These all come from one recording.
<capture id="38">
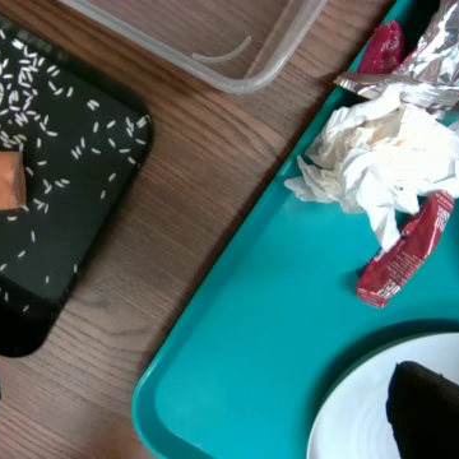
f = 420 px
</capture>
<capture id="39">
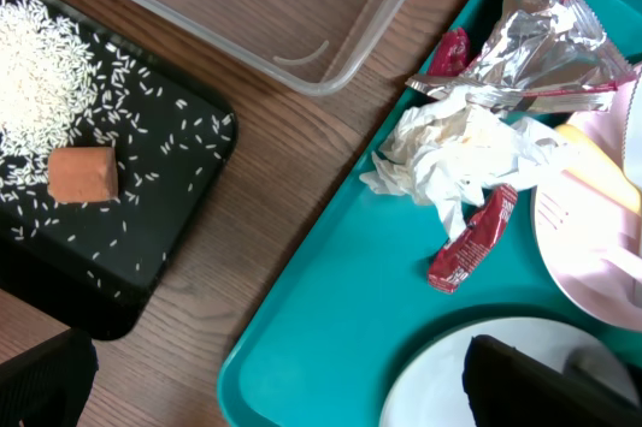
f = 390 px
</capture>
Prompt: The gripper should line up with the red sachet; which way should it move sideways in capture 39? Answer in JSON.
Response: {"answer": "right"}

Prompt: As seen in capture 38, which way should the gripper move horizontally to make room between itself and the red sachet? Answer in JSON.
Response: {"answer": "left"}

